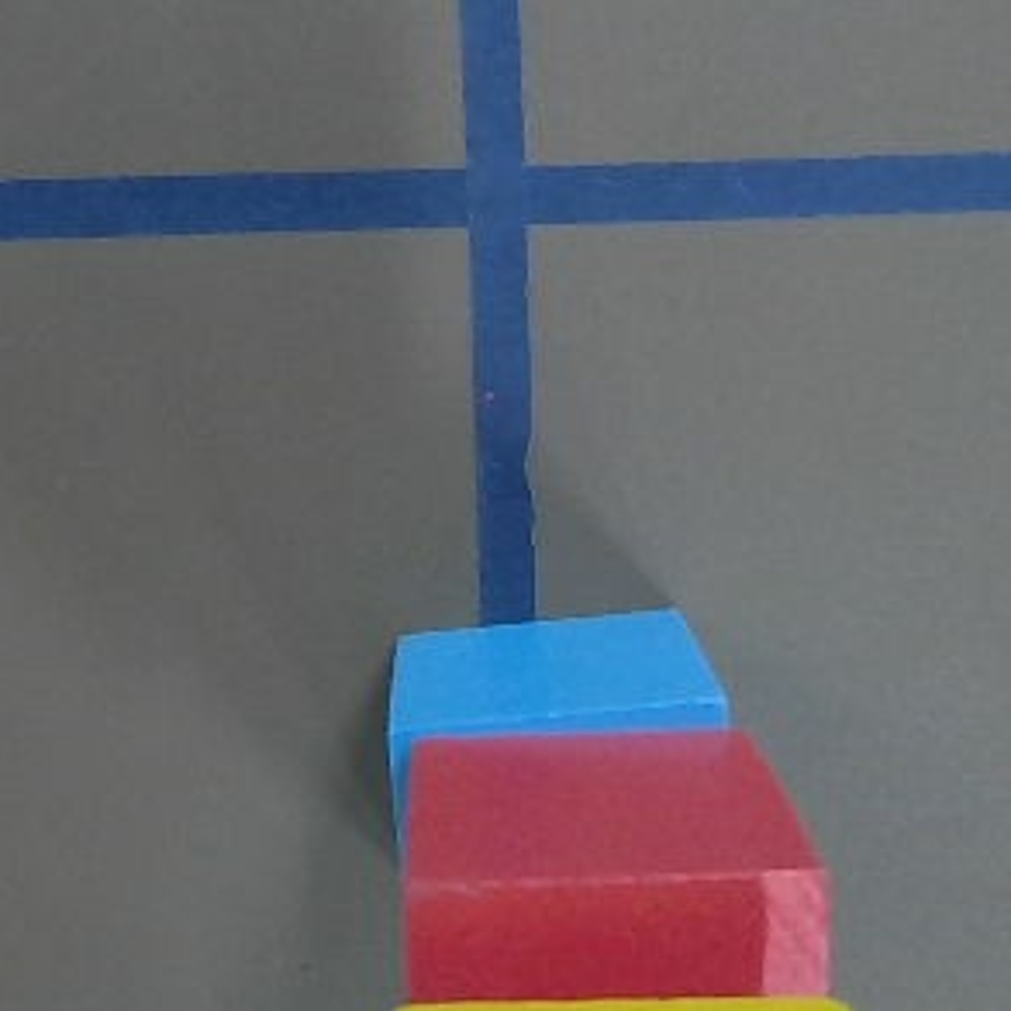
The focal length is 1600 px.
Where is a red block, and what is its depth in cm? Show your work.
Location: (615, 864)
Edge pixels: (408, 870), (818, 861)
Apparent size = √((818 - 408)² + (870 - 861)²) = 410 px
Real size ≈ 4.9 cm
Depth = focal length × real size / apparent size = 1600 × 4.9 / 410 = 19.1 cm
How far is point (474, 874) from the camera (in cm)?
18.9
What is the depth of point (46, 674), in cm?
27.9
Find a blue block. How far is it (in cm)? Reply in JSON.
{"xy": [633, 671], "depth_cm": 25.0}
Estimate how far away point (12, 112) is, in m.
0.266
